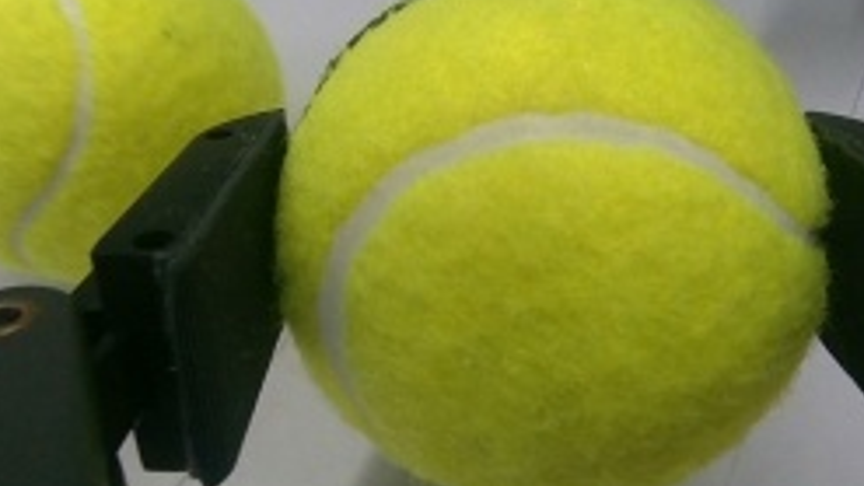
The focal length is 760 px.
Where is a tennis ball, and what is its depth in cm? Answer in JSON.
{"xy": [550, 211], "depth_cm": 7.3}
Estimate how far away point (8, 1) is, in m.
0.11
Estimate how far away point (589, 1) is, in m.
0.08
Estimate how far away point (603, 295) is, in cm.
7.5
